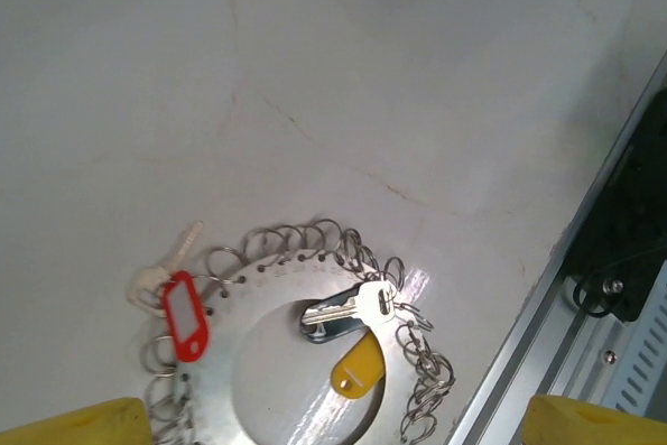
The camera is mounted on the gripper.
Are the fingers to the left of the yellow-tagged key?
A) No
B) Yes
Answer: B) Yes
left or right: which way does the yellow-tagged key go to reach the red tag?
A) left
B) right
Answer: A) left
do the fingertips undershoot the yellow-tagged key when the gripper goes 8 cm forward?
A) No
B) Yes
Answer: B) Yes
